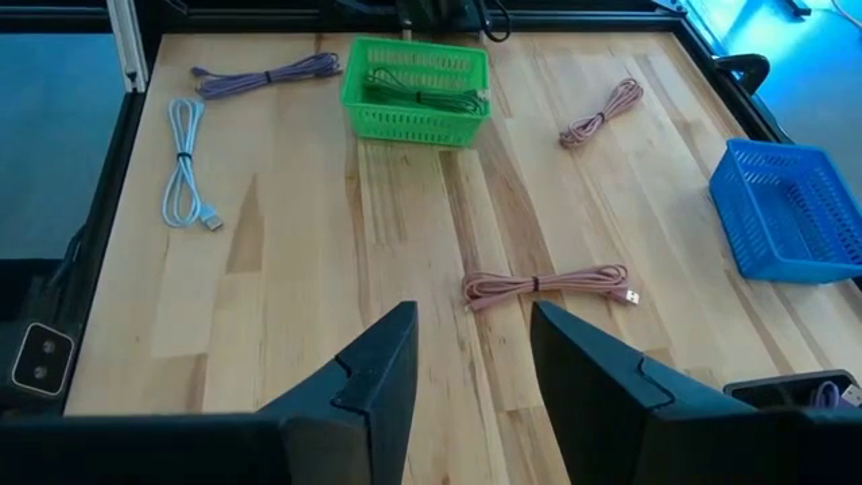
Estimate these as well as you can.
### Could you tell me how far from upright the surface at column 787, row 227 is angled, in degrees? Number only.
88

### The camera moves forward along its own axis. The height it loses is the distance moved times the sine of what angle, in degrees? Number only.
58

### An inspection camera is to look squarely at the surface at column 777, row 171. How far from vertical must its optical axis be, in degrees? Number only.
84

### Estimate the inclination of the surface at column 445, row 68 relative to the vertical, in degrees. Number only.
15

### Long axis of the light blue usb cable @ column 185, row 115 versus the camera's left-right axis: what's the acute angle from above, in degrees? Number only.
70

